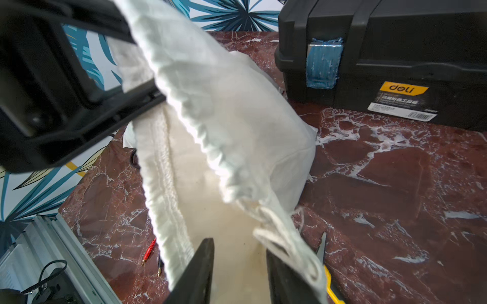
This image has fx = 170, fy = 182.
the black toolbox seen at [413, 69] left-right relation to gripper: Right
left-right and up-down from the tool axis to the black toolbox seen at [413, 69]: 0.222 m right, then 0.076 m up
